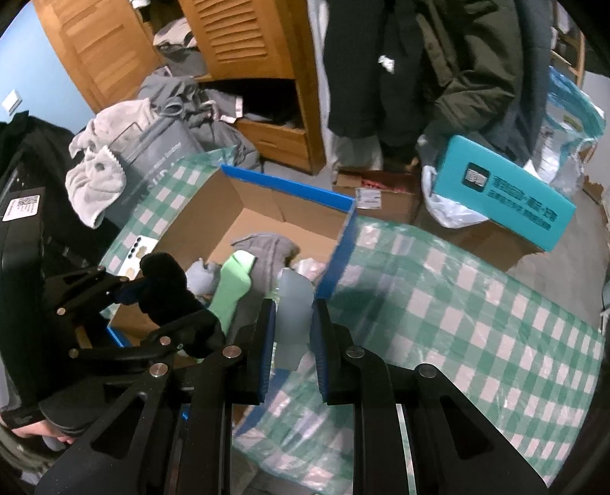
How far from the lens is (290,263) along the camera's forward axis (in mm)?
369

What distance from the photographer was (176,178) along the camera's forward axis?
0.52 m

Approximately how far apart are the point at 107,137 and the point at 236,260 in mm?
581

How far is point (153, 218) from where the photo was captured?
0.48 meters

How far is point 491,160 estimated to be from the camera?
0.33 meters

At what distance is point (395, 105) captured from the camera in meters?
0.42

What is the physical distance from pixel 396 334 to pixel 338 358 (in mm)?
246

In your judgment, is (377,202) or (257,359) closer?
(257,359)

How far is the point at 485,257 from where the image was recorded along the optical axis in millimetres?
517

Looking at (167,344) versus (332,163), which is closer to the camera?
(167,344)

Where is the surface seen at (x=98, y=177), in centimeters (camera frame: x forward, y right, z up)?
(38.6, -48.0, 16.4)

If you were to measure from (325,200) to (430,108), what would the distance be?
1.325 ft

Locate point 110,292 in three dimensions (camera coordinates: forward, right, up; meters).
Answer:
(0.132, -0.144, -0.034)

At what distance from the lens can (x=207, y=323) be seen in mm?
158

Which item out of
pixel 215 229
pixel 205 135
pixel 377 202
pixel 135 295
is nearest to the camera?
pixel 135 295

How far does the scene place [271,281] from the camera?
0.31 metres

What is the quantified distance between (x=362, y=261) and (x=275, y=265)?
12.8 cm

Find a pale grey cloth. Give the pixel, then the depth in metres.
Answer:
(293, 302), 0.124 metres
